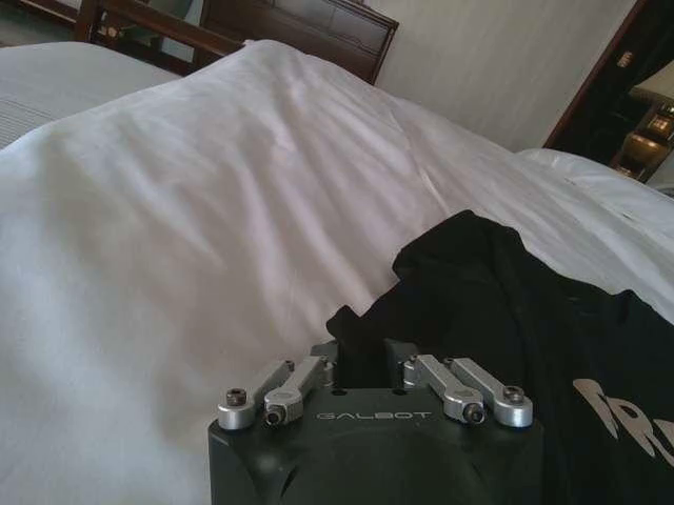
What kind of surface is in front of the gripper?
It is a bed covered with white bedding.
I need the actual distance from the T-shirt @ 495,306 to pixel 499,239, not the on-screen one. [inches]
Approximately 5.3 inches.
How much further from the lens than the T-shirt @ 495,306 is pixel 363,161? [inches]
Just about 10.4 inches.
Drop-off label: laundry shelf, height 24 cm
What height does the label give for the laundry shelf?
The label gives a height of 24 cm.
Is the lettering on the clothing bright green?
No, it's a pale, whitish color.
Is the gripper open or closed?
The gripper is at least partly open, with a gap between its fingers.
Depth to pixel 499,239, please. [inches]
Its depth is about 15.7 inches.
